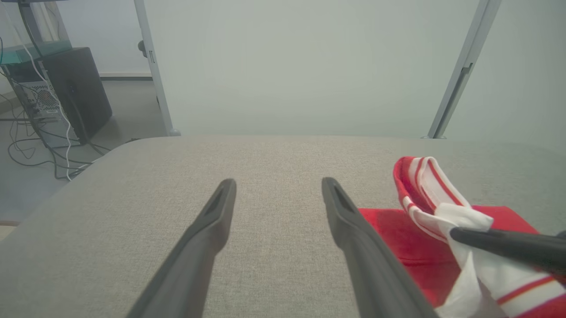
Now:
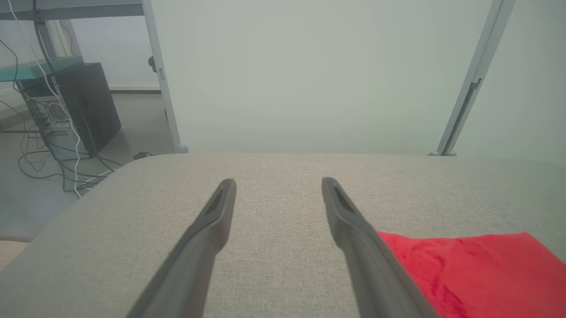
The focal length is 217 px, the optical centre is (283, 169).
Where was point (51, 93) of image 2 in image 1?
[39, 78]
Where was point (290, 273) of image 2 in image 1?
[278, 243]
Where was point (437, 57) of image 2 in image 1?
[430, 40]
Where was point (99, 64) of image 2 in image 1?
[87, 49]
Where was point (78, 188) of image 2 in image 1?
[71, 175]
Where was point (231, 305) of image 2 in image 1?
[221, 271]
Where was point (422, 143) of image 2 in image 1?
[414, 128]
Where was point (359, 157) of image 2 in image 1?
[349, 138]
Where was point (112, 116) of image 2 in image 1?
[103, 102]
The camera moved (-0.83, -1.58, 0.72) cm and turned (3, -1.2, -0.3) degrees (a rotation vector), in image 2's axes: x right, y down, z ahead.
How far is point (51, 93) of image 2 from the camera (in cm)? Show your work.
Match in image 1: (39, 78)
Lens distortion: too large to triangulate
Depth: about 96.9 cm
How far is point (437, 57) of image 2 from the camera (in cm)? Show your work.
Match in image 1: (430, 40)
Lens distortion: small
Without the rotation = (430, 40) rotated by (-3, 1.2, 0.3) degrees = (433, 54)
Parallax in x = 433 - 437 = -4 px, too small to triangulate
Depth: about 64.1 cm
